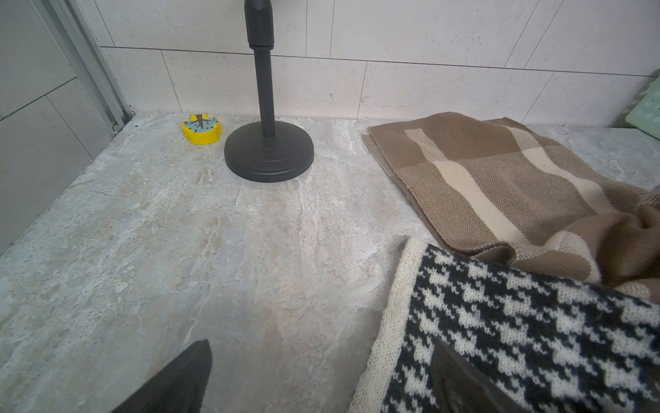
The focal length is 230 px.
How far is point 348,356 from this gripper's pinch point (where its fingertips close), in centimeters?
7.2

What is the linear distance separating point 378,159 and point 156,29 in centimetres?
33.8

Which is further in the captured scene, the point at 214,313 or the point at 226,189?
the point at 226,189

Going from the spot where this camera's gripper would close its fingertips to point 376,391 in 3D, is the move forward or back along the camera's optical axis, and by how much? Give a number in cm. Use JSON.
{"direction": "forward", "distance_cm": 4.5}

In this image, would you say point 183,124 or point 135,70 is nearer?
point 183,124

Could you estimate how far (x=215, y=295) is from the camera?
176 millimetres

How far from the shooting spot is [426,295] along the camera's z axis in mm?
178

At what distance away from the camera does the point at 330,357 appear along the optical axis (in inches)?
6.04

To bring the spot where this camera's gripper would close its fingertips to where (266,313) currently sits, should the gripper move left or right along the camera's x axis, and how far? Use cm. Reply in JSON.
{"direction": "left", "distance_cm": 4.1}

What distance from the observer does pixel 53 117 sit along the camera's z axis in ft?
0.911

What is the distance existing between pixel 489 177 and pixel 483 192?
0.033 metres

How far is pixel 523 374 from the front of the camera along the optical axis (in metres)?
0.147

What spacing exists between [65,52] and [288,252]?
376 millimetres

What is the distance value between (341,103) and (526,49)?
29.9 centimetres

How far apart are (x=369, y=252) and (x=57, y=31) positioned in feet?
1.447

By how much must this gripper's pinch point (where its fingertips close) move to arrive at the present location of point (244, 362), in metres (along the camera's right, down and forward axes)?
(-0.050, 0.039, 0.053)

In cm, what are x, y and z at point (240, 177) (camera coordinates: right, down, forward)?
(-9.4, -3.8, 26.5)

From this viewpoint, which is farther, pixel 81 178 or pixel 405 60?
pixel 405 60

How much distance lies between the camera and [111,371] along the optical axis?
0.141m

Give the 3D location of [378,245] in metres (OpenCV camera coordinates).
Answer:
(0.052, 0.028, 0.215)

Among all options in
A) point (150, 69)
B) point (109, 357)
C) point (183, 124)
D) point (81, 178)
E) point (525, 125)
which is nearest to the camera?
point (109, 357)

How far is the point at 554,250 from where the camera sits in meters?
0.193

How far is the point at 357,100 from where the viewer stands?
39.0 cm

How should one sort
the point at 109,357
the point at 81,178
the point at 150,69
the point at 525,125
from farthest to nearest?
the point at 525,125
the point at 150,69
the point at 81,178
the point at 109,357

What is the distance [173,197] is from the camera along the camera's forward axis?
0.240m

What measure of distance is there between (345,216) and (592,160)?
402 millimetres

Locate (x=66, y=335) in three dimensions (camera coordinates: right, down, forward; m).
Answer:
(-0.170, 0.076, 0.152)
